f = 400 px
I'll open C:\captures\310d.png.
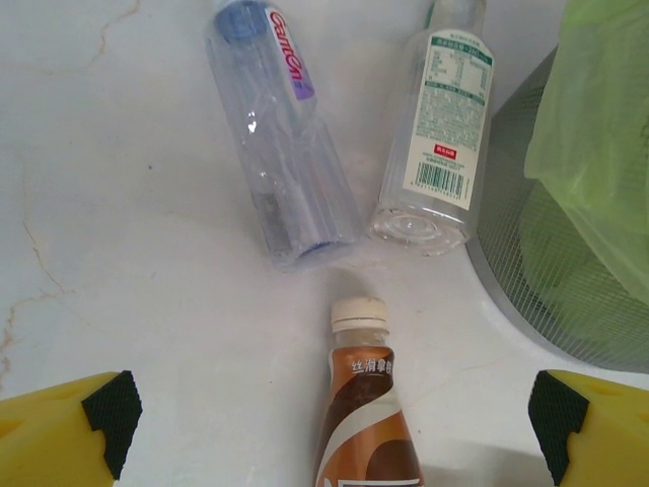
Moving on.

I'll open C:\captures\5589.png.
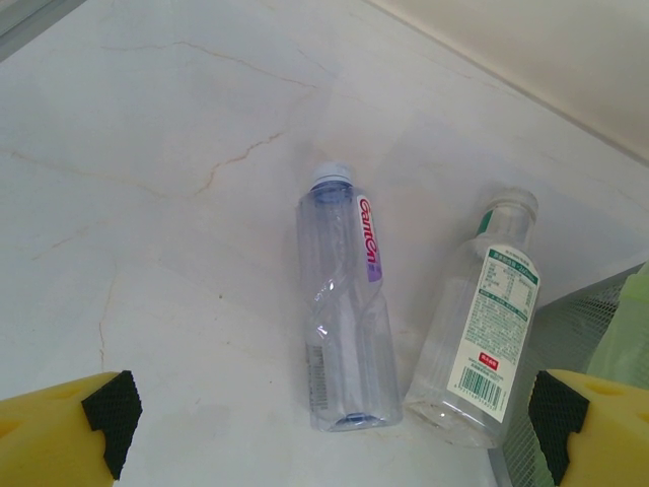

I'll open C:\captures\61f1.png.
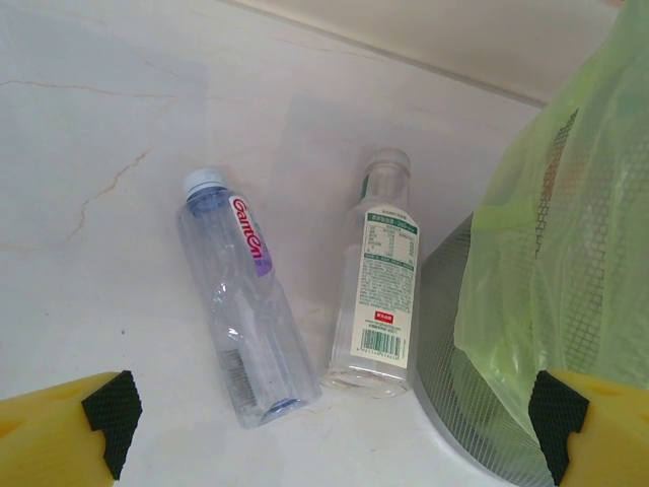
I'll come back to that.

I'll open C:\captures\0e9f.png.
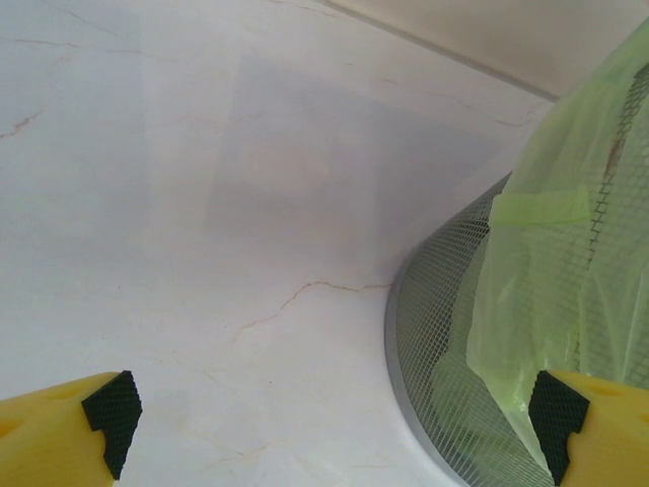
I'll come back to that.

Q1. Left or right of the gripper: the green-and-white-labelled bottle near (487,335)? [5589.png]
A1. right

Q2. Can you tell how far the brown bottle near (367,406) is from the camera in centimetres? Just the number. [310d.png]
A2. 19.6

